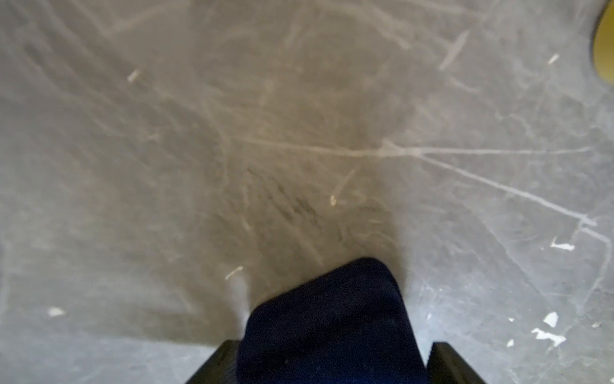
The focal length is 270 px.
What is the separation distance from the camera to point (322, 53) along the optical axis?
73mm

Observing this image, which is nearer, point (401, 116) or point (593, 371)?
point (401, 116)

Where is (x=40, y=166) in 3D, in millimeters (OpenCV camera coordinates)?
(-68, -6, 77)

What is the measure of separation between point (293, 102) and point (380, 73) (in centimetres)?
2.6

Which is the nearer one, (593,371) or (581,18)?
(581,18)

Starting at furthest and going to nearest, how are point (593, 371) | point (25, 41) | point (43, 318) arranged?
point (593, 371)
point (43, 318)
point (25, 41)

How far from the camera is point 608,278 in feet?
0.364

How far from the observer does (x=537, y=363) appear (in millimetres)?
125

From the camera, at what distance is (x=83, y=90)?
0.235 ft

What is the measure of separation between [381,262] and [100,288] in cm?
9.0

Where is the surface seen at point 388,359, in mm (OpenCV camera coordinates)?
(24, 47, 77)

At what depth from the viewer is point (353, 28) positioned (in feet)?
0.235

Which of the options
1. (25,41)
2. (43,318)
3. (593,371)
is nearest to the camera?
(25,41)

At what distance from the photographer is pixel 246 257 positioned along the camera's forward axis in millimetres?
90

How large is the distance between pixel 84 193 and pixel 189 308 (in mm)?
45

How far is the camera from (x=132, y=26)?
0.224 feet

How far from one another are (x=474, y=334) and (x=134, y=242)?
0.138 metres

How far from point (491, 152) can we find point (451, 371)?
65 millimetres

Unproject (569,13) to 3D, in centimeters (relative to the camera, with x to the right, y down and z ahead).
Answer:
(7.7, -4.9, 7.4)

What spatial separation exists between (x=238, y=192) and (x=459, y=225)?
0.077 metres

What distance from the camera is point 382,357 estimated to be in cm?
7.7

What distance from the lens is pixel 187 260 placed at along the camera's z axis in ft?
0.292
